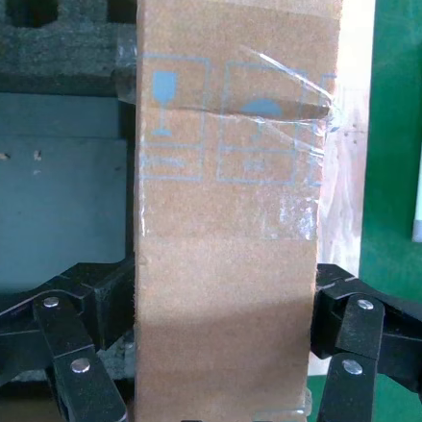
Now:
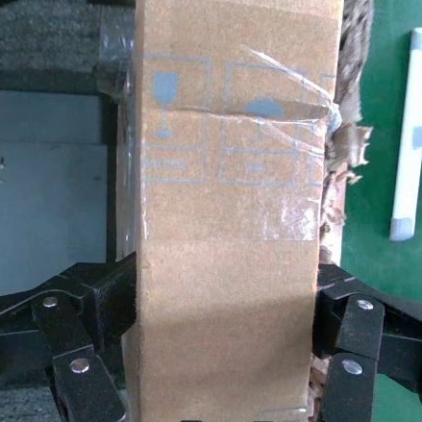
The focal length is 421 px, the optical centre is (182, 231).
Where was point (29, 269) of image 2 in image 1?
[61, 245]
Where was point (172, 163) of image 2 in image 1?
moved
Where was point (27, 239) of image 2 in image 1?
[59, 220]
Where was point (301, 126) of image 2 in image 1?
moved
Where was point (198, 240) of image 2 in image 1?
moved
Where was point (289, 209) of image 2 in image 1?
moved
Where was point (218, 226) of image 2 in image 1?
moved
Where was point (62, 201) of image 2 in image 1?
[89, 188]
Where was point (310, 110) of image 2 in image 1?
moved
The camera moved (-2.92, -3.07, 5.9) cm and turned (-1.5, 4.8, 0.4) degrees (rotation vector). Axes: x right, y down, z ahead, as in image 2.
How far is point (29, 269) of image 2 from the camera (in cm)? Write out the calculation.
Match in image 1: (61, 245)
Lens distortion: small
Corrected for the turn = (61, 245) rotated by (1.5, -4.8, -0.4) degrees = (22, 235)
Shift in y = 235 − 269 = -34 px
Pixels from centre = 235 − 231 = 4 px
Depth = (focal length × move down − pixels from centre × move ahead) / shift = (421 × (-3.07) − 4 × 5.9) / (-34) = (-1292.47 − 23.6) / (-34) = -1316.07 / (-34) = 38.7 cm
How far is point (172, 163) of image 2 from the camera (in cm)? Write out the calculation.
Match in image 1: it moved, so can't triangulate
Depth by eye ≈ 11.3 cm
